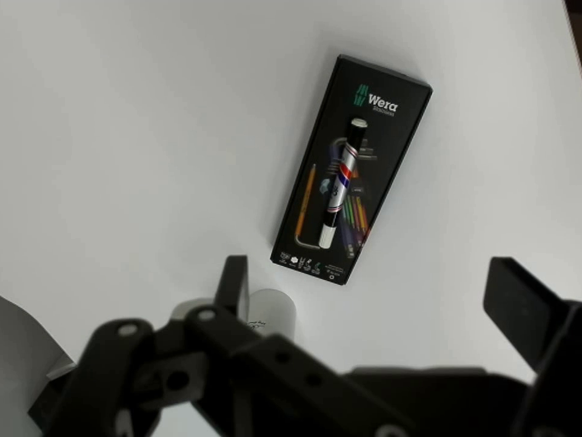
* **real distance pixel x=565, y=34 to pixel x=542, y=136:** 3.8 inches
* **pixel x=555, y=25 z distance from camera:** 16.4 inches
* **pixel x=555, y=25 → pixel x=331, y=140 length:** 9.1 inches
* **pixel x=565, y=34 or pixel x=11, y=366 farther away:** pixel x=11, y=366
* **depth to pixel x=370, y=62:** 17.7 inches
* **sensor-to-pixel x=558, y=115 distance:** 17.7 inches
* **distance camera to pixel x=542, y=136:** 18.1 inches
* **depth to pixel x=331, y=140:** 18.0 inches
